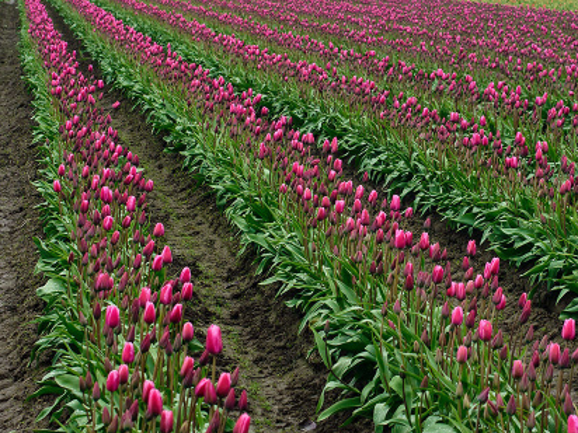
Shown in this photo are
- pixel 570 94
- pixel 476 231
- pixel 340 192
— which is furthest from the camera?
pixel 570 94

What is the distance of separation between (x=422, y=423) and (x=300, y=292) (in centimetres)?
278

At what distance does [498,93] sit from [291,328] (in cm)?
814

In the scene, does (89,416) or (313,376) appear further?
(313,376)

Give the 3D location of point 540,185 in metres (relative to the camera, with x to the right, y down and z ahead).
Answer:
(2.24, -0.27, 8.73)

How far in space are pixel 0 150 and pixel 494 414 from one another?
1141 centimetres

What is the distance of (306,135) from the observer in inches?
424

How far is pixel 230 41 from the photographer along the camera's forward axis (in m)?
20.7

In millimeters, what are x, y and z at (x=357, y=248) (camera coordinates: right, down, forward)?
(513, 241, 7466)

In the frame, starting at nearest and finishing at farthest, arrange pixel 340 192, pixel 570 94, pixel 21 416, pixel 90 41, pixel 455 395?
1. pixel 455 395
2. pixel 21 416
3. pixel 340 192
4. pixel 570 94
5. pixel 90 41

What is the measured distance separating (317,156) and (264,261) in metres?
4.82

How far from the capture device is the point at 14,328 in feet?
27.1

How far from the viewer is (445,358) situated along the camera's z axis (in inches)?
228

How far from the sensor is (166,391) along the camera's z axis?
5.64 metres

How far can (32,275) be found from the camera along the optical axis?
932cm

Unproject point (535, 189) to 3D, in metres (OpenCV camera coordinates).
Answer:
(2.34, -0.25, 9.33)

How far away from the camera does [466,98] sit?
1504 cm

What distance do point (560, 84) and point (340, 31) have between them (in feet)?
38.0

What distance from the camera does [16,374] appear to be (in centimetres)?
736

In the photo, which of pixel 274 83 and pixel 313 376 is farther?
pixel 274 83

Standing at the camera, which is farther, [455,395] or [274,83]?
[274,83]

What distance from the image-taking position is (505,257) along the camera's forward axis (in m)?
9.37

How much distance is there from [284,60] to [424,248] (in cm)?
1185
